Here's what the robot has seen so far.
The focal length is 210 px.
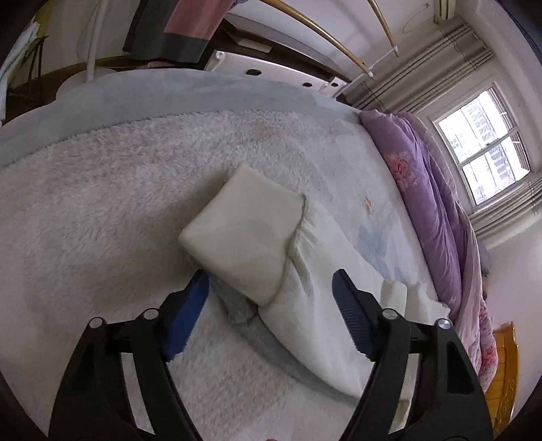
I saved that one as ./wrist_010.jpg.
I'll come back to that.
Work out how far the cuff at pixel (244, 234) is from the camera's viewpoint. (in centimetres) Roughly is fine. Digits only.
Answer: 13
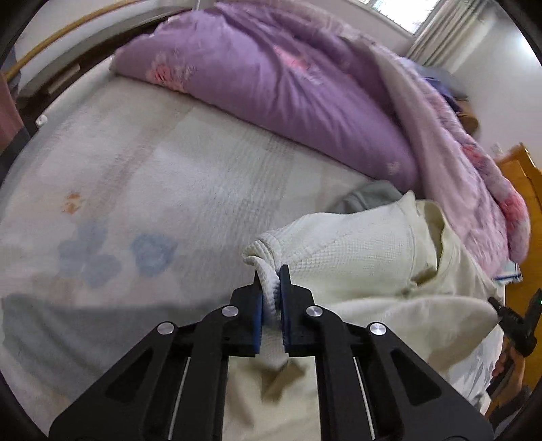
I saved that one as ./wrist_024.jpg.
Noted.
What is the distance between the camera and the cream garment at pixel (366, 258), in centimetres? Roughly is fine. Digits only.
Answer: 16
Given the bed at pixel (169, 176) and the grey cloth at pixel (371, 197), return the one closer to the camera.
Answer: bed
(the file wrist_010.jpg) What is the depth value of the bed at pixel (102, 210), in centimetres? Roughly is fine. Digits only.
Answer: 11
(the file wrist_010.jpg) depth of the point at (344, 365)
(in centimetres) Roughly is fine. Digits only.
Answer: 15
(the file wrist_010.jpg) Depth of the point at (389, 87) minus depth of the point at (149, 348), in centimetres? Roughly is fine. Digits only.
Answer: 196
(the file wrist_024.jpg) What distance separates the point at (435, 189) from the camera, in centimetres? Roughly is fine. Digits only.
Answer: 37
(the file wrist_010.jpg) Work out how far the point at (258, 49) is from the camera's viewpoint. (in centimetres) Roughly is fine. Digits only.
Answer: 87
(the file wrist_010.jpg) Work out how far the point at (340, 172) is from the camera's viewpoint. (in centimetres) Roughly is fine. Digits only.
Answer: 30
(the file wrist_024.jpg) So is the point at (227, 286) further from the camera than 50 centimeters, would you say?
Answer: no
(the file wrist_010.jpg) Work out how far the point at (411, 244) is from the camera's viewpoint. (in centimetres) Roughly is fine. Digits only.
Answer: 41
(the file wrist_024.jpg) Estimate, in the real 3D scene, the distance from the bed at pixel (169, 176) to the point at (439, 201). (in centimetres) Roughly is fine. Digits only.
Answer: 55
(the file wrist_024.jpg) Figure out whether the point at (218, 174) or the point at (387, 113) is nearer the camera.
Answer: point at (218, 174)
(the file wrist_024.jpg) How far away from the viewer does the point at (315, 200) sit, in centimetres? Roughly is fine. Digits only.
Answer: 33
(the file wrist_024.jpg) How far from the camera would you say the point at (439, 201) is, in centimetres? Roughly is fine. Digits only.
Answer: 37
